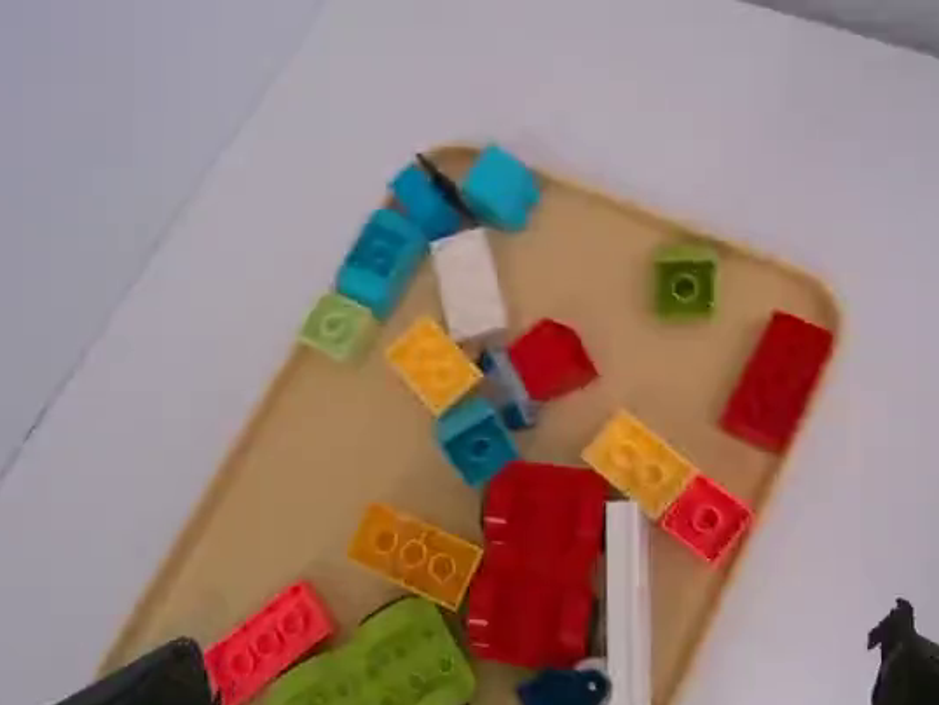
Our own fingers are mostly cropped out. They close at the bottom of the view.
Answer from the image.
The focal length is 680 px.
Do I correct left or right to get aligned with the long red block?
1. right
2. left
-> 1
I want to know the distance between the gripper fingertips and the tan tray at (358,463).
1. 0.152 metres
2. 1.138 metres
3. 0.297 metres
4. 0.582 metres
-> 3
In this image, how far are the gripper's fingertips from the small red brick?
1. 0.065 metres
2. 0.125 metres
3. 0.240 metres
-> 3
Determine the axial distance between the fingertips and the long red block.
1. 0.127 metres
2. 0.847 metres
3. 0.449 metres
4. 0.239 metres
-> 4
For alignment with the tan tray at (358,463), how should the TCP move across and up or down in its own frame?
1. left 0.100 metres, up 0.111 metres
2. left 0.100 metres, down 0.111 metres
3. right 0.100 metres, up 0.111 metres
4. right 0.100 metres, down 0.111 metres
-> 2
